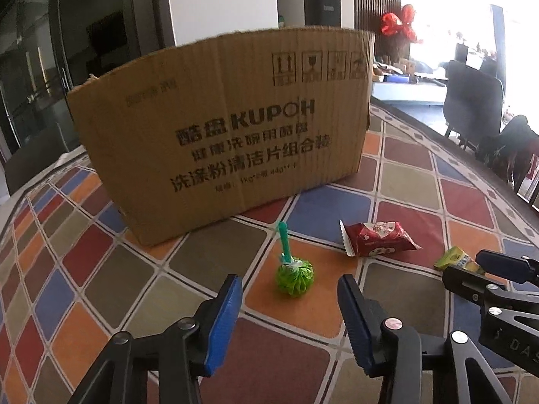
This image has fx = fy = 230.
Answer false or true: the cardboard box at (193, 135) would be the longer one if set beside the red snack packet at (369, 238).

true

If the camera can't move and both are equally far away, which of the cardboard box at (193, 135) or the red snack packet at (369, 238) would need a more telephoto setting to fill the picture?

the red snack packet

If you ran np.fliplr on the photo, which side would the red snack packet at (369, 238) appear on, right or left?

left

